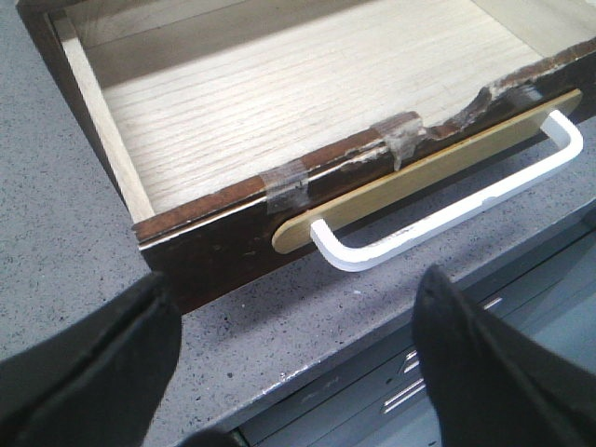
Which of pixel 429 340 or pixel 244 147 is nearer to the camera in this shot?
pixel 429 340

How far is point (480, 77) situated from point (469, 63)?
0.054 ft

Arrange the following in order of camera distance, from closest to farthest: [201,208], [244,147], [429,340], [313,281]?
[429,340] → [201,208] → [244,147] → [313,281]

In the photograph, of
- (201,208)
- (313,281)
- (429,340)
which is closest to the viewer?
(429,340)

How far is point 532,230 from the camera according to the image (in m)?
0.386

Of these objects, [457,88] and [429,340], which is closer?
[429,340]

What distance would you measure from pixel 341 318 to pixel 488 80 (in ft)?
0.668

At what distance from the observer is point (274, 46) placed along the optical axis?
0.356 m

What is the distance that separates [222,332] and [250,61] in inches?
8.07

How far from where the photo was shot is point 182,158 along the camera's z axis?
0.966 ft

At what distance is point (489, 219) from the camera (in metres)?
0.394

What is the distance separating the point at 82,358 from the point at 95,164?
41.0 centimetres

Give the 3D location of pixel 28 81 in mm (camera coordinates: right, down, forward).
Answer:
(-308, -138, 524)

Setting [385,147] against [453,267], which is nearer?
[385,147]

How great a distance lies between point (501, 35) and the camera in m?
0.359

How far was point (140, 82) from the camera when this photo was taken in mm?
336

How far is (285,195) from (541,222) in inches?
11.32

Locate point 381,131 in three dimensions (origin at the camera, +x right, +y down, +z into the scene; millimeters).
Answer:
(37, -32, 206)

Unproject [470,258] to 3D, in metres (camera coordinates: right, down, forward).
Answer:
(0.140, 0.045, 0.373)

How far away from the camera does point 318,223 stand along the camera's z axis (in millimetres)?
219

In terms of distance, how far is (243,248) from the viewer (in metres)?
0.211

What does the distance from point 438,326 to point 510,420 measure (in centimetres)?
2.7

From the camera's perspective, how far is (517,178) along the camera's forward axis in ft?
0.753
